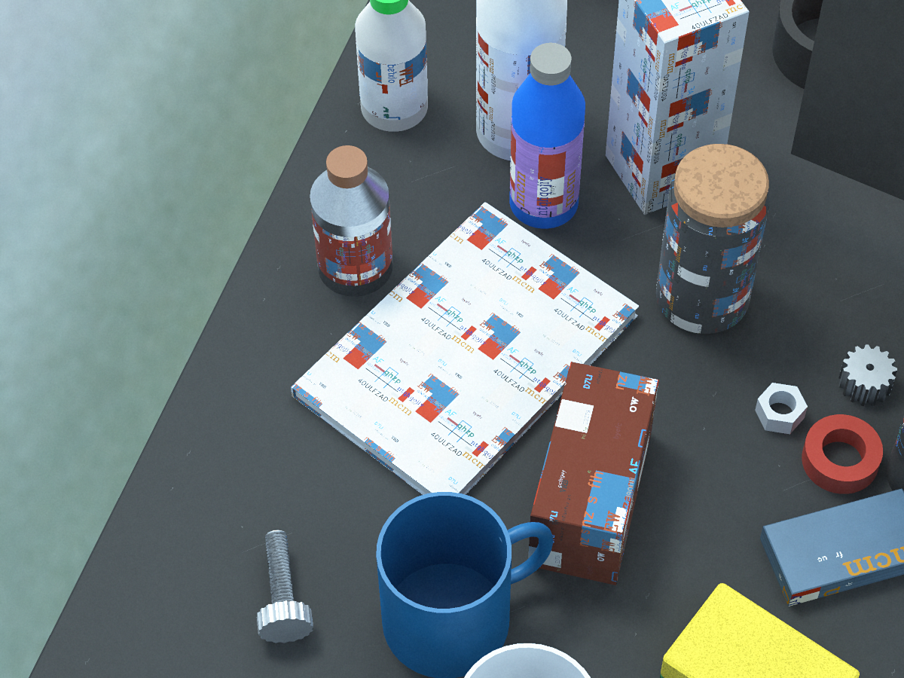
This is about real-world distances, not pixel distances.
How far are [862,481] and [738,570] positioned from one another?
0.374 ft

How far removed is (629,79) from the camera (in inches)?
61.18

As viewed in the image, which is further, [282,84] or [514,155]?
[282,84]

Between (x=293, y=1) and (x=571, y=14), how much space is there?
0.474 m

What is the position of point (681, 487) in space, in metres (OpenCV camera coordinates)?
(0.168, 0.109, 1.501)

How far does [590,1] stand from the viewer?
176.1 centimetres

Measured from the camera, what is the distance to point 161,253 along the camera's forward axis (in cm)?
196.4

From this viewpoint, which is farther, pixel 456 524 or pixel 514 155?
pixel 514 155

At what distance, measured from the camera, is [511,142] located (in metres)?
1.574

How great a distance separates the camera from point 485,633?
4.530 ft

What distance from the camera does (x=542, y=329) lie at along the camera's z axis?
1.560 metres

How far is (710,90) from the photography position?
1536 millimetres

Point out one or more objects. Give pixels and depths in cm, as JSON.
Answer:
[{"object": "bottle", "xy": [352, 224], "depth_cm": 151.8}, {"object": "gear", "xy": [867, 375], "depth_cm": 152.4}]

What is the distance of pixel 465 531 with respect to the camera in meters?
1.417

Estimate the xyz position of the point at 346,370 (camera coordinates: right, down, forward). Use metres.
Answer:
(-0.080, 0.024, 1.542)

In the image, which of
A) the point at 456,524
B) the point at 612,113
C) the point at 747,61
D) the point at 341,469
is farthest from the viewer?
the point at 747,61

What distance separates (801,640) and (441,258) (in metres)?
0.417

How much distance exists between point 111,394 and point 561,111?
0.624 metres
